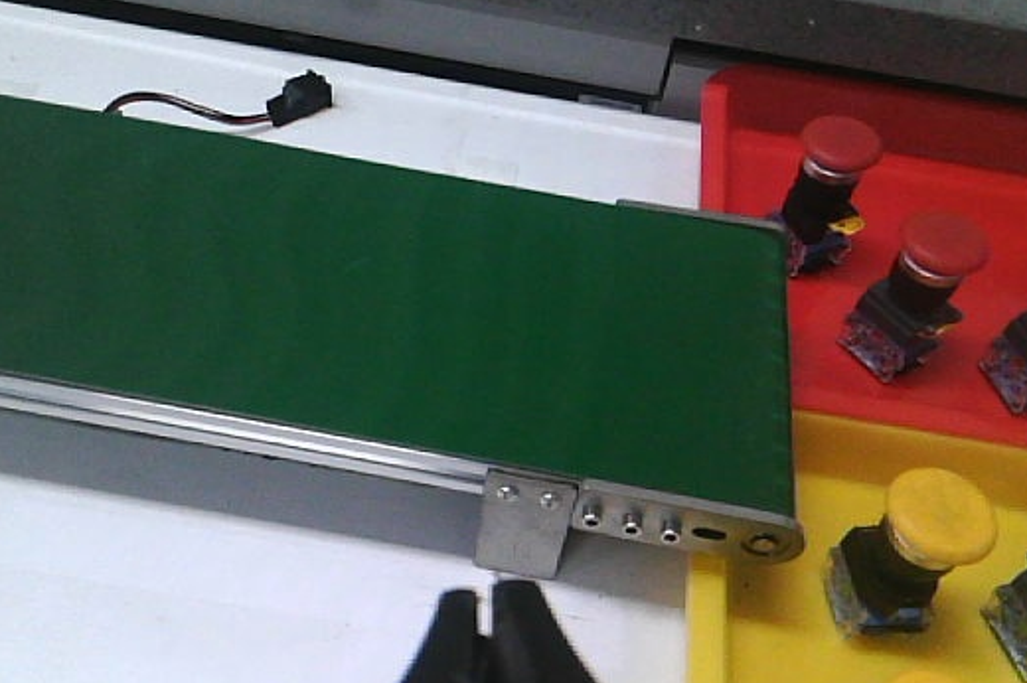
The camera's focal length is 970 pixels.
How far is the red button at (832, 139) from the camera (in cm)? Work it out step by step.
Real size ≈ 3.6 cm
Edges: (807, 127), (876, 161)
Apparent size = √((876 - 807)² + (161 - 127)²) = 77 px
Distance from the camera = focal length · real size / apparent size = 970 · 3.6 / 77 = 45.4 cm
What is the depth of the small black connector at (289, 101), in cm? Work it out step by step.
Real size ≈ 3.9 cm
Edges: (267, 111), (328, 85)
Apparent size = √((328 - 267)² + (111 - 85)²) = 66 px
Distance from the camera = focal length · real size / apparent size = 970 · 3.9 / 66 = 57.3 cm
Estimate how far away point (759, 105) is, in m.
0.576
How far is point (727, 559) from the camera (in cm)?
37.6
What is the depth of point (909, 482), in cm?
34.5
